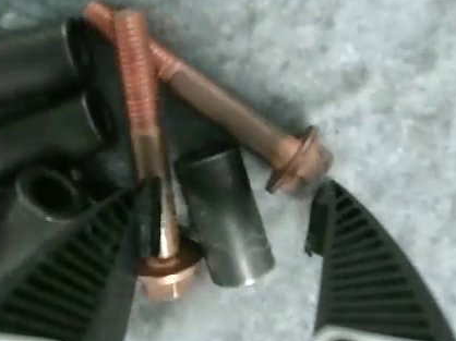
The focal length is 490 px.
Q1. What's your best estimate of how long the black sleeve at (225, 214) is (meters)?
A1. 0.036

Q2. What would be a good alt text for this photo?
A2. Copper-coloured bolts and dark metal tubes lie on a mottled grey surface between ridged black gripper fingers.

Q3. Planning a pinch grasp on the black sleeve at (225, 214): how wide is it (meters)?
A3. 0.019

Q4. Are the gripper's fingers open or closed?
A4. Open

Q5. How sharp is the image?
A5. Somewhat blurry and low in detail

